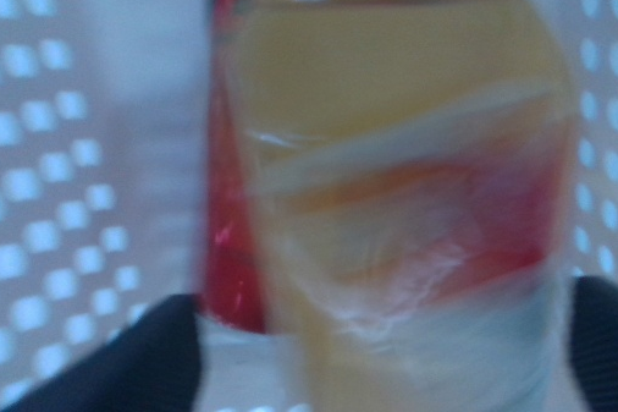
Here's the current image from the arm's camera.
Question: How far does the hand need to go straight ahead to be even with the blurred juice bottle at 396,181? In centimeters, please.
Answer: 11.2 centimeters

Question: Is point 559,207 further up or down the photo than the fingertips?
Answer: Up

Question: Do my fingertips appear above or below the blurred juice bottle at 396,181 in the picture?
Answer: Below

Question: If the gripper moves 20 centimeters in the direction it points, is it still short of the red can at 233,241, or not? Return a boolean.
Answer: False

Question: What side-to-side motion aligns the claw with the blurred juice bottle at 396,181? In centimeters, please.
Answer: Right 1.0 centimeters

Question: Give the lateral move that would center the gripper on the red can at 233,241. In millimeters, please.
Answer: Left 56 millimeters

